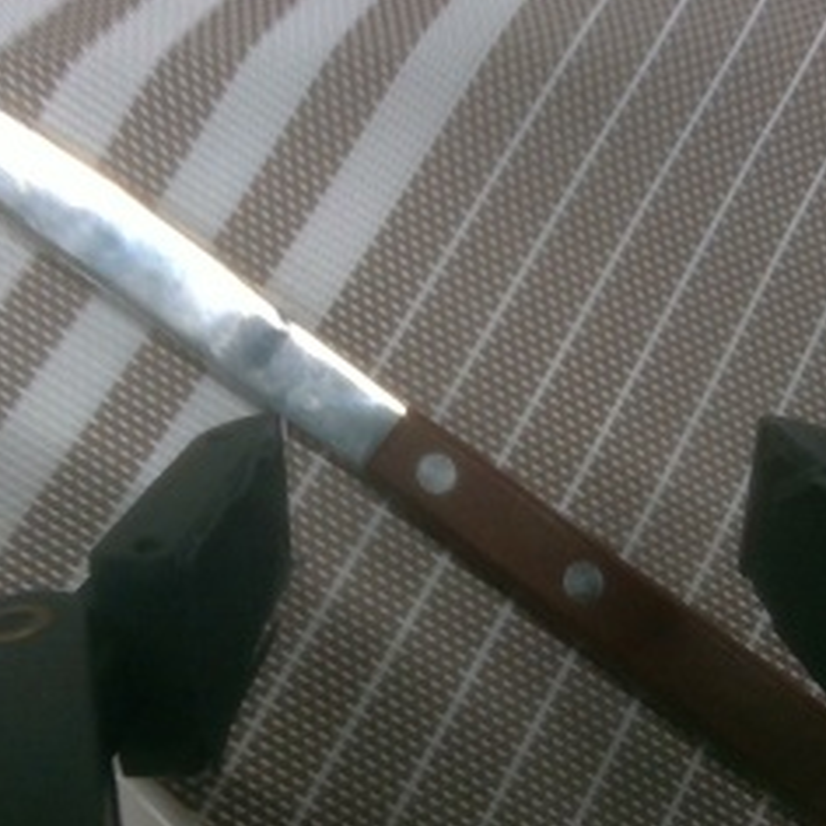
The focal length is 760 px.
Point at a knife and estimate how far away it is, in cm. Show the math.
Location: (680, 666)
Opposite edges: (349, 467), (397, 402)
Size in pixels = sqrt((397 - 349)^2 + (467 - 402)^2) = 81 px
Real size: about 1.3 cm
Distance = focal length * real size / size in pixels = 760 * 1.3 / 81 = 12.2 cm
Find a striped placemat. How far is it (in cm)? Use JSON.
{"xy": [645, 215], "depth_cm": 13.9}
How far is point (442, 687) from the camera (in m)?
0.121
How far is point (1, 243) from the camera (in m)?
0.127
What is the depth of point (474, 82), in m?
0.140
